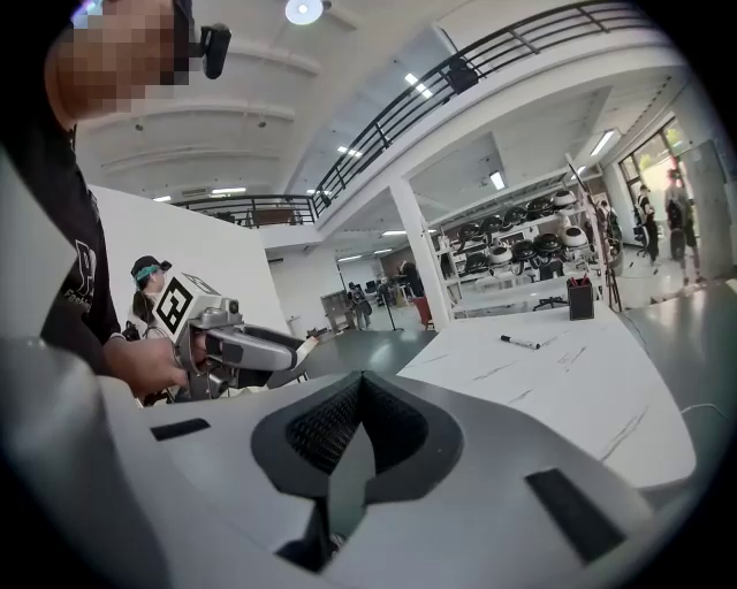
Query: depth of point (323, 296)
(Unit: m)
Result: The camera is 5.246 m from point (323, 296).
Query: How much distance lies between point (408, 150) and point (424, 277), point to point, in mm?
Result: Approximately 1853 mm.
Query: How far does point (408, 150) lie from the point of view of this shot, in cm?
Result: About 201.5 cm.
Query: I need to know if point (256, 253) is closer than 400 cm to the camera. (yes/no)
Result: yes
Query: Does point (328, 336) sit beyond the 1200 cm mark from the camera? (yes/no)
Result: no
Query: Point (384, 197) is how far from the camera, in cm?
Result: It's roughly 288.4 cm from the lens.
